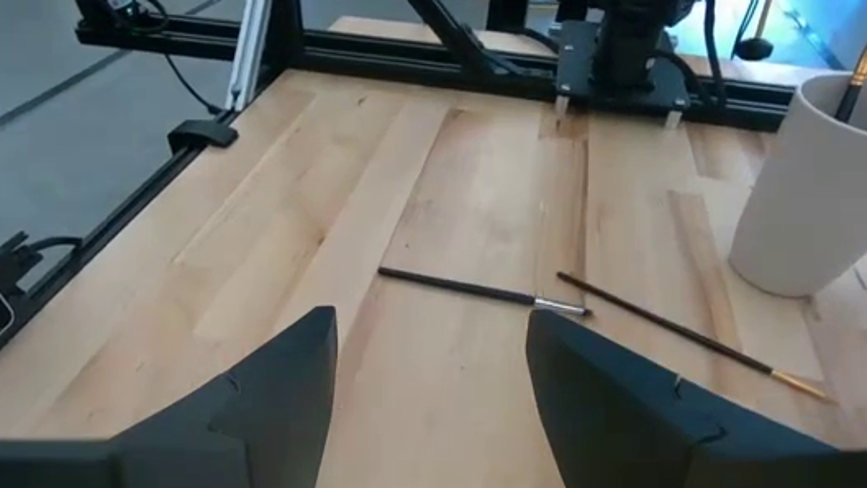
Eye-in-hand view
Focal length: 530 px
Measured from the fingertips, the thin dark paintbrush at x=687, y=333 is 28 centimetres away.
In the photo, the white cup at x=833, y=197 is found to the right of the gripper.
The gripper's remaining advance to be level with the white cup at x=833, y=197 is 19 centimetres.
